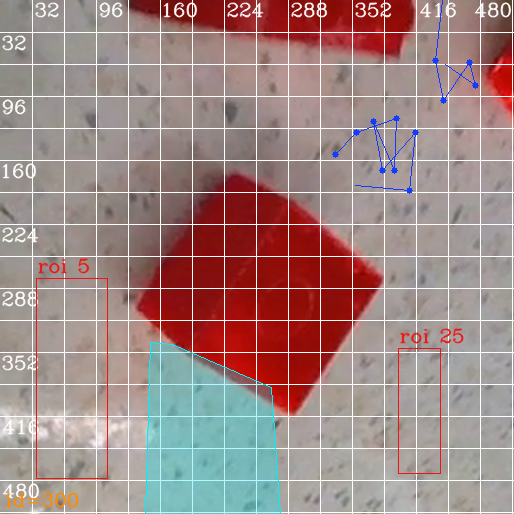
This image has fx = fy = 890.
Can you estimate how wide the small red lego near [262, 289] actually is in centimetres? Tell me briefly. Approximately 4 cm.
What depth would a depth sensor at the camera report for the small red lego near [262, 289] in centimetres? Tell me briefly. Estimated at 16 cm.
